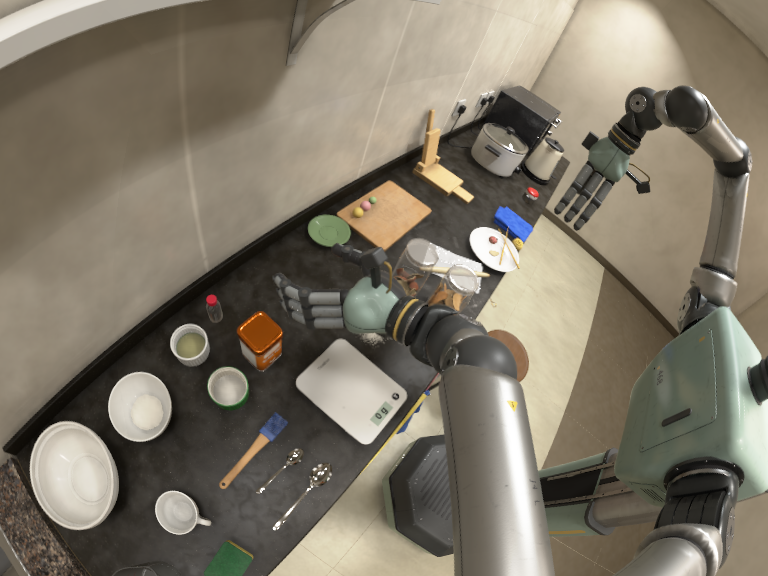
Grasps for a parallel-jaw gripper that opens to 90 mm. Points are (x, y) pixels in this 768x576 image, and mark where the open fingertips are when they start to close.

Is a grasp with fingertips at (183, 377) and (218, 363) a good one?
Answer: No

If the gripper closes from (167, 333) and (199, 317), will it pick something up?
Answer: No

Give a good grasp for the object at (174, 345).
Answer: [[177, 364], [212, 351]]

